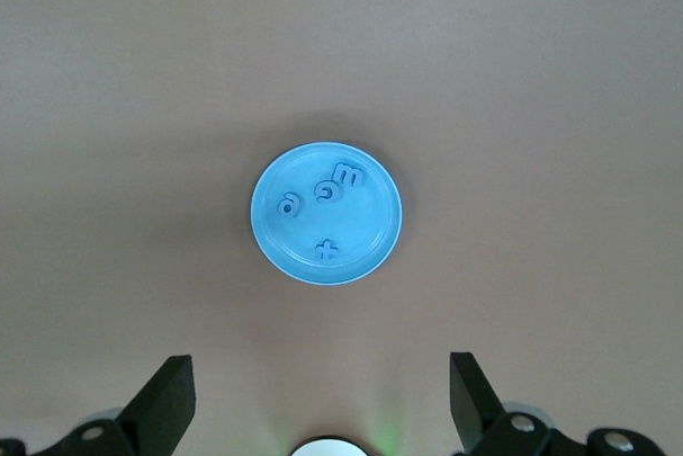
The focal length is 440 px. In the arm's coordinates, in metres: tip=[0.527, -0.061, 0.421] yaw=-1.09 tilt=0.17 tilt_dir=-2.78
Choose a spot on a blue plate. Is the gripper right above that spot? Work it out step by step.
Blue plate: at (326, 208)
Going straight down, the gripper lands at: (344, 157)
Error right in the image ≈ -0.025 m
Error up in the image ≈ -0.070 m
Image right, in the arm's axes = (cos(yaw), sin(yaw)) = (cos(-1.09), sin(-1.09)) = (0.462, -0.887)
Image up, in the arm's axes = (-sin(yaw), cos(yaw)) = (0.887, 0.462)
Move = error right × image right + error up × image up = -0.025 × (0.462, -0.887) + (-0.070) × (0.887, 0.462) = (-0.074, -0.010) m
New position = tip + move = (0.527, -0.061) + (-0.074, -0.010) = (0.453, -0.071) m
Distance to move = √((-0.074)² + (-0.010)²) = 0.075 m
Lined up (within 0.02 m)? 0.075 ≥ 0.02, so no
